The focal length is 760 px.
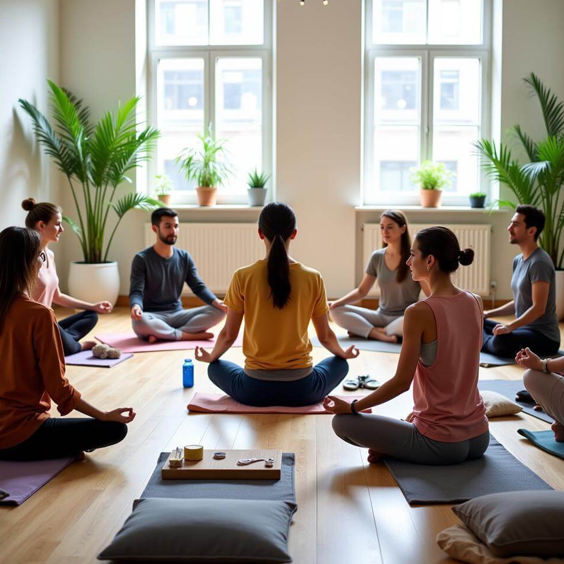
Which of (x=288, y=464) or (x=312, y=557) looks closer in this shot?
(x=312, y=557)

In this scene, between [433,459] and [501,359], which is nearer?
[433,459]

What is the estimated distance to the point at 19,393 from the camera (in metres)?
2.72

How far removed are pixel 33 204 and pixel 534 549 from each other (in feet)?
11.3

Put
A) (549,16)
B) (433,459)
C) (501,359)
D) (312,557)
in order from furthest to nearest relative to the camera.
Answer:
(549,16), (501,359), (433,459), (312,557)

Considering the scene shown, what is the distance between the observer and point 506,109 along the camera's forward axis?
7057 millimetres

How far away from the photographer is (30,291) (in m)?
2.73

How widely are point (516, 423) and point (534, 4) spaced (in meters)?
4.89

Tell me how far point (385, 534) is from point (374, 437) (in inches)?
22.5

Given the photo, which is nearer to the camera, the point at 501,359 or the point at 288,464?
the point at 288,464

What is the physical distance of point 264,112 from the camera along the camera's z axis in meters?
7.54

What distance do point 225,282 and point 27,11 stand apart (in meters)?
2.96

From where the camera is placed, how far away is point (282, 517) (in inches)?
90.6

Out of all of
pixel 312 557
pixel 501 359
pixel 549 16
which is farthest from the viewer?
pixel 549 16

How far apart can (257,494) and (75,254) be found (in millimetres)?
5321

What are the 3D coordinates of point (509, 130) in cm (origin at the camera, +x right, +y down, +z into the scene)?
(207, -138, 695)

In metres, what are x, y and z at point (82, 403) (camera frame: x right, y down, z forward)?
(-0.72, 0.44, 2.72)

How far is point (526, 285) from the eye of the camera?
460cm

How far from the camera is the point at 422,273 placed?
9.26ft

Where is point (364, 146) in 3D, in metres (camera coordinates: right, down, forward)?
(0.81, -1.32, 7.45)

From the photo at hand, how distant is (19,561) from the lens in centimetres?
209

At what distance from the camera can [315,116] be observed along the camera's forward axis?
279 inches

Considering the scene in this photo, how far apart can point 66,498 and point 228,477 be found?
555mm
